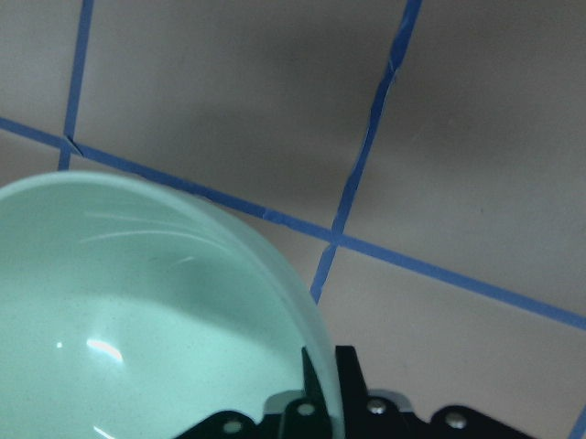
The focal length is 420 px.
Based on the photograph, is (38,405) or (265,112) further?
(265,112)

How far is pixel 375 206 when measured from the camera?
0.33 m

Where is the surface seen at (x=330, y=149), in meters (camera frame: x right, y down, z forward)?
(0.027, -0.055, 0.323)

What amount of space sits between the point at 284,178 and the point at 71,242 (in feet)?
0.65

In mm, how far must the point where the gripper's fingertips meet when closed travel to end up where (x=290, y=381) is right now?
17

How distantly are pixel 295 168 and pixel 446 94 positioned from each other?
0.12 metres

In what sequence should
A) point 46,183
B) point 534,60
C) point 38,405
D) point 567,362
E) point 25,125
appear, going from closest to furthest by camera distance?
point 46,183 < point 38,405 < point 534,60 < point 567,362 < point 25,125

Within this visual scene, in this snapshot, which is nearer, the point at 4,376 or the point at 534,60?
the point at 4,376

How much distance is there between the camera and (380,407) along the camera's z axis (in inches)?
4.43

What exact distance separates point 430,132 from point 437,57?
52 mm

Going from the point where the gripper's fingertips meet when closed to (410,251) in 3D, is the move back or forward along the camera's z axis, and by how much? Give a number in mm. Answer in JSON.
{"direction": "forward", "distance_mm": 169}

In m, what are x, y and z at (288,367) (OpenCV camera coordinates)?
(-0.003, 0.057, 0.166)

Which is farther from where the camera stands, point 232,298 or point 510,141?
point 510,141

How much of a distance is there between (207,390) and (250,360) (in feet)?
0.07

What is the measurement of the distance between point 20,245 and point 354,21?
10.05 inches

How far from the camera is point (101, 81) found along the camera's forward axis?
0.34 metres

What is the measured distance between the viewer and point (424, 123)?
1.010ft

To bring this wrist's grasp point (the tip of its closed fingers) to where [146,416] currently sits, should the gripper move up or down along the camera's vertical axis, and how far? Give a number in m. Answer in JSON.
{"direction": "down", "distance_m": 0.021}

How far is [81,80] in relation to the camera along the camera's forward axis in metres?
0.34

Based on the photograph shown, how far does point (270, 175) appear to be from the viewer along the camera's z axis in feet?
1.10

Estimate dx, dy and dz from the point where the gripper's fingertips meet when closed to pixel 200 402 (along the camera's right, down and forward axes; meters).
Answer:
(-0.050, 0.016, 0.010)

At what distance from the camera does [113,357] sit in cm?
17.1

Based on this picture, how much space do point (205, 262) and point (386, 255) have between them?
19.5 centimetres

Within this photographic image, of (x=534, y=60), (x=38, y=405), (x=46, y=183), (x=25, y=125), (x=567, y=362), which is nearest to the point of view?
(x=46, y=183)

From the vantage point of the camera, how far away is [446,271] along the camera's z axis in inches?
12.88

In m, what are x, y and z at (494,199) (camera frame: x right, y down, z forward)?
(0.146, -0.016, 0.311)

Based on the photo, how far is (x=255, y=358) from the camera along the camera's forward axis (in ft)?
0.56
